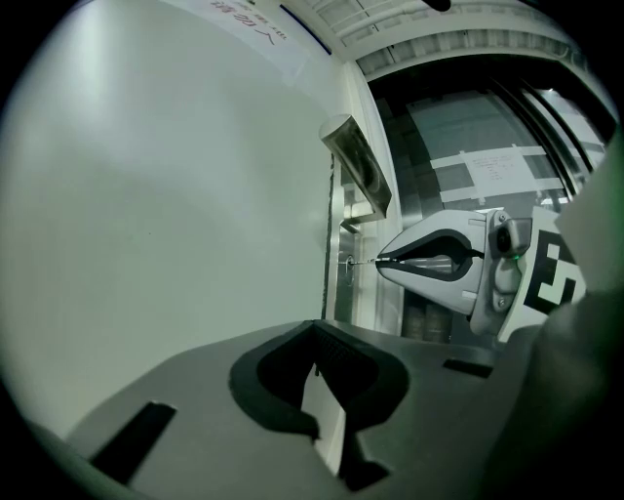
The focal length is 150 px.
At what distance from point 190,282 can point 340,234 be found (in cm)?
14.9

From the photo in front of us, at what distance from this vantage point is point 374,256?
21.4 cm

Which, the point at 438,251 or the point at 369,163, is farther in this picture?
the point at 438,251

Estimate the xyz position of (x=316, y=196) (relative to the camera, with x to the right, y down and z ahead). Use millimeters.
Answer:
(5, -59, 161)

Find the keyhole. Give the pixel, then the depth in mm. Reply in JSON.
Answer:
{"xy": [348, 262], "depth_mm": 177}

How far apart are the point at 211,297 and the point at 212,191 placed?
0.066 m

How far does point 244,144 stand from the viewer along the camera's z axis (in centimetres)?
9.6

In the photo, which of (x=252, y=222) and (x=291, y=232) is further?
(x=291, y=232)

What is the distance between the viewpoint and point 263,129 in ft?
0.357

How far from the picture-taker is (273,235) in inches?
4.56

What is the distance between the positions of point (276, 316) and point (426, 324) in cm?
52.8

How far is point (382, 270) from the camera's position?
0.483ft

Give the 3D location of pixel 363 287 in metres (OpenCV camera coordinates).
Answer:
(0.075, 0.057, 0.203)

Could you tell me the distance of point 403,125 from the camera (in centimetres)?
59.5

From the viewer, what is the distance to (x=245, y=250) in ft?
0.319

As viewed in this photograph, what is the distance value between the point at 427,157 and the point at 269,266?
81.5cm

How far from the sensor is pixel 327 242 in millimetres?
169

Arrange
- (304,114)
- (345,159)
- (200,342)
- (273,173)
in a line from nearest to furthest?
(200,342), (345,159), (273,173), (304,114)
